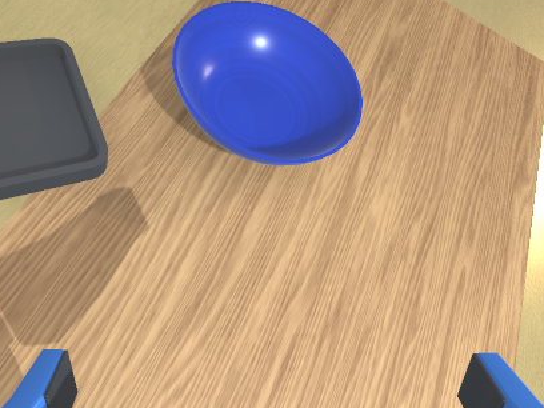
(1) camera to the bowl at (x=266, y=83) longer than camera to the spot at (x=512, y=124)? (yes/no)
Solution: No
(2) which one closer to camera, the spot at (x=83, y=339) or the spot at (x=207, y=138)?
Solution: spot at (x=83, y=339)
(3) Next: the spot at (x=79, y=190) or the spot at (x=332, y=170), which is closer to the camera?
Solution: spot at (x=79, y=190)
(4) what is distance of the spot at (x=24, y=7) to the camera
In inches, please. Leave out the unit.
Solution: 13.3
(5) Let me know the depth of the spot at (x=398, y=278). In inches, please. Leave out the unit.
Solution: 13.9
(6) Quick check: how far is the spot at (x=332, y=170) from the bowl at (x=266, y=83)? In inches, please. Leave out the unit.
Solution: 3.8
